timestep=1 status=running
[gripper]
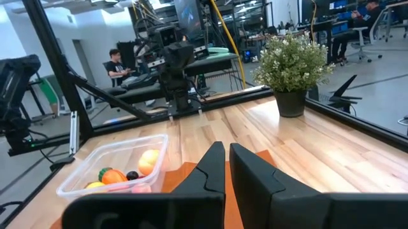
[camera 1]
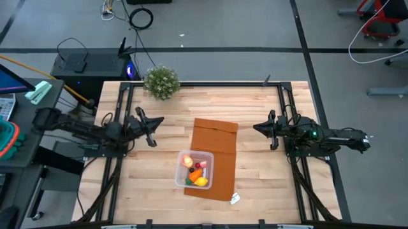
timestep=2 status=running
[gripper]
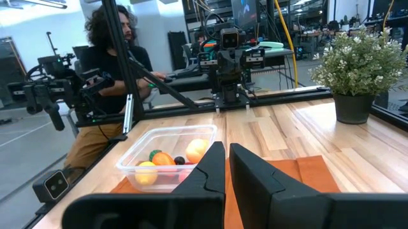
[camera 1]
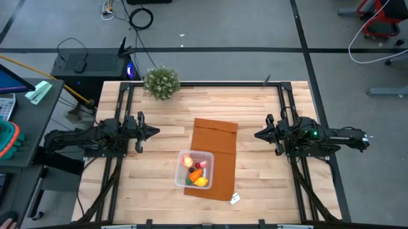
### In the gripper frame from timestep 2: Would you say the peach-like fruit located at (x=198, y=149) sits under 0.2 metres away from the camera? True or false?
False.

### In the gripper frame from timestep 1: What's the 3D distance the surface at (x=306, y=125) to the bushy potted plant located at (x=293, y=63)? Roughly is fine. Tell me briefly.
Around 0.16 metres.

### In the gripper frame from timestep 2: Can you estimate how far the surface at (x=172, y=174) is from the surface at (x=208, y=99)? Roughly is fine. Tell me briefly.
Estimated: 0.61 metres.

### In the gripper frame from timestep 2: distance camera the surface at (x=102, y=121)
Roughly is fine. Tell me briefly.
Maybe 0.86 metres.

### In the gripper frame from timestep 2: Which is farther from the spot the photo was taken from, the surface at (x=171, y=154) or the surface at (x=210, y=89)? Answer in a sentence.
The surface at (x=210, y=89) is further.

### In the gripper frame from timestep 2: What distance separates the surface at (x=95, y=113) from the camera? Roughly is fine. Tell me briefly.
Maybe 0.89 metres.

